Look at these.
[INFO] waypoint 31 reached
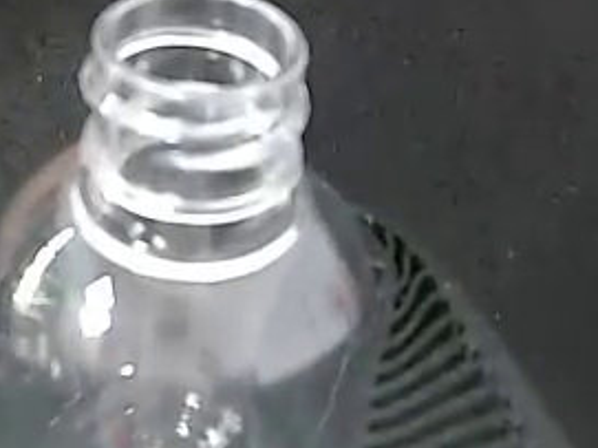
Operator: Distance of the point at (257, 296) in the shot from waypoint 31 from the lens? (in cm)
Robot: 10.5cm
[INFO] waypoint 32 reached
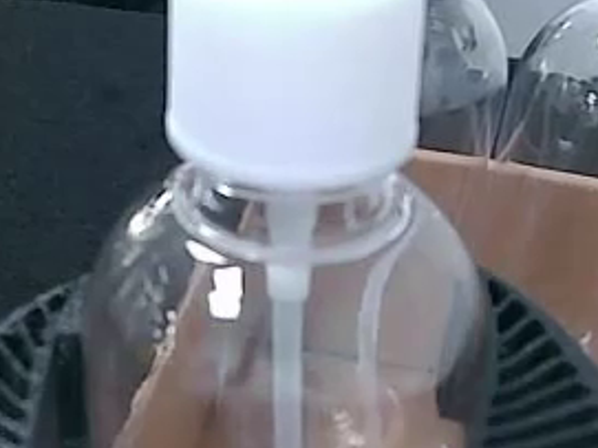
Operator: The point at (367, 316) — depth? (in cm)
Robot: 10.1cm
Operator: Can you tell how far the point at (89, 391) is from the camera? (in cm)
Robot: 10.8cm
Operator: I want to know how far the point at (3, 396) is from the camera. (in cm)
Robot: 10.1cm
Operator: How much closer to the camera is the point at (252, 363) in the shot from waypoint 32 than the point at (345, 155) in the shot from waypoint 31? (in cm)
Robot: 9.2cm
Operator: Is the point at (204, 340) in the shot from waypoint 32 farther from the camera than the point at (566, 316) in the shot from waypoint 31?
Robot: no
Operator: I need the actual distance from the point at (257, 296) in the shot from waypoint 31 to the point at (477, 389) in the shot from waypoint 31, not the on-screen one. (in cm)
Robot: 2.4cm
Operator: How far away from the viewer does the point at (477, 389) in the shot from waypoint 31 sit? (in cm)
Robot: 10.5cm
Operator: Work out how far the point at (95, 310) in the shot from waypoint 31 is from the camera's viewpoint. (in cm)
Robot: 10.4cm
